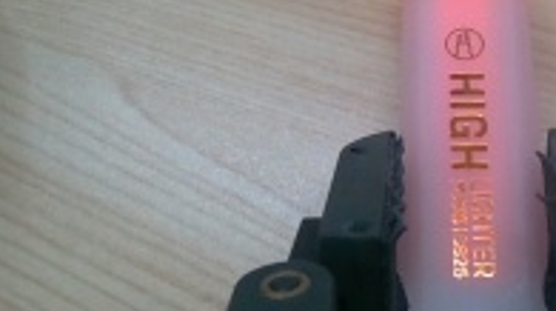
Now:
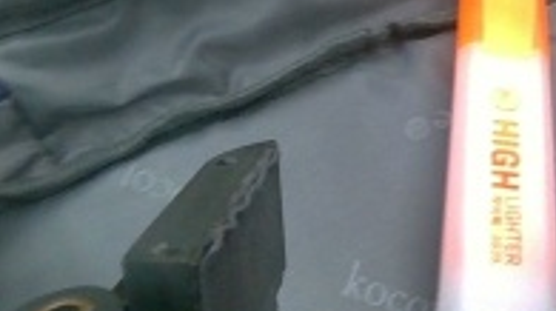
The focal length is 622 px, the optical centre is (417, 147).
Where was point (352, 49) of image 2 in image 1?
out of view
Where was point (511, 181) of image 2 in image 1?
moved
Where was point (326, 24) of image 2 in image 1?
out of view
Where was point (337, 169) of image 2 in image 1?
out of view
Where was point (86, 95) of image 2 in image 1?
out of view
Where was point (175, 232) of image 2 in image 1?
on the gripper
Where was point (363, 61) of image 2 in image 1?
out of view
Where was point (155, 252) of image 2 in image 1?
on the gripper
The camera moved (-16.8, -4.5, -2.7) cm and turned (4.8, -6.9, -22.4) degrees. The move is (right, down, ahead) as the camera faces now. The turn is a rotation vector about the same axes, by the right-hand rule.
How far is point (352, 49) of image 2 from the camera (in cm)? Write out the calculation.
In image 1: out of view, so can't triangulate
Depth by eye ≈ 17.7 cm
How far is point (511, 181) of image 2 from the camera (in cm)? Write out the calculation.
In image 1: it moved, so can't triangulate
Depth by eye ≈ 13.8 cm
